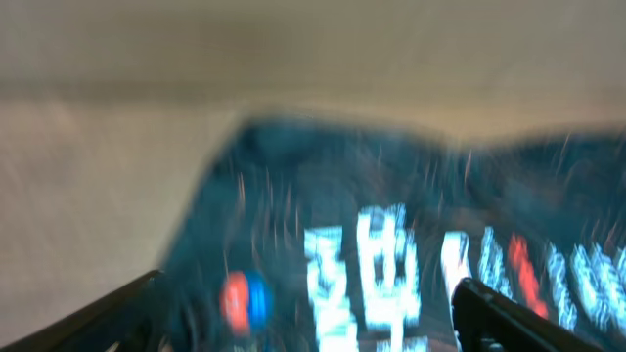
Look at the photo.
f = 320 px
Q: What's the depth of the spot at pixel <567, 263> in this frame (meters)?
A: 0.321
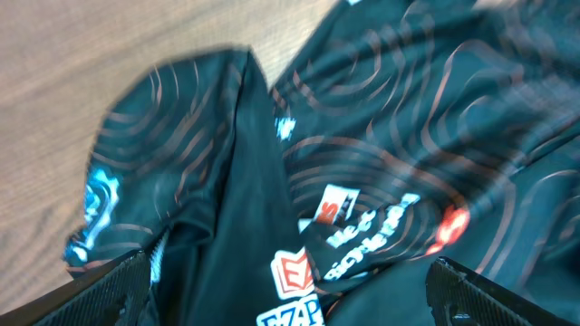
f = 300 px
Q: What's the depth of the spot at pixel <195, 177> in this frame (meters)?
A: 0.165
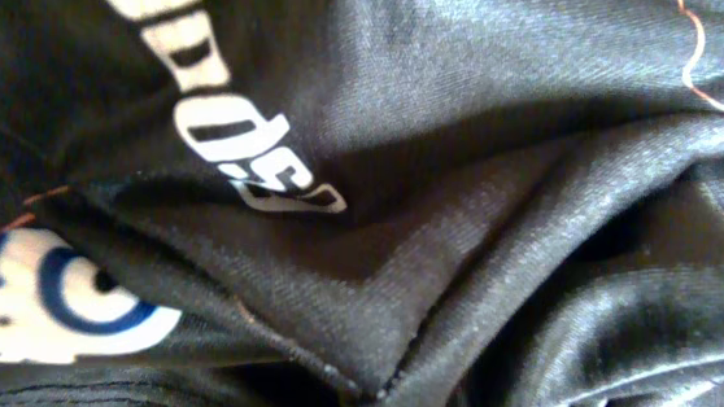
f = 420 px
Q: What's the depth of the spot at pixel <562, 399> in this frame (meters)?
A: 0.071
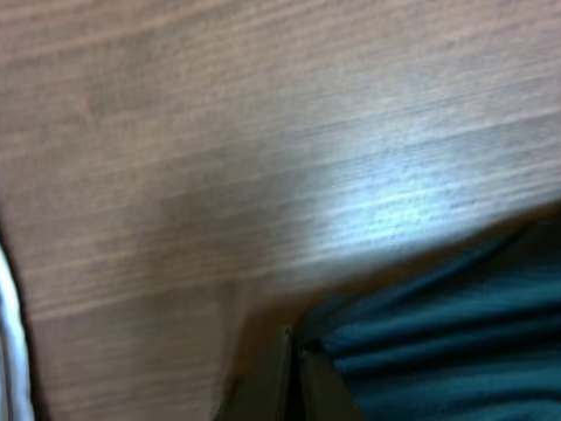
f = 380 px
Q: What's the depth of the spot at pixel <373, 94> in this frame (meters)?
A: 0.170
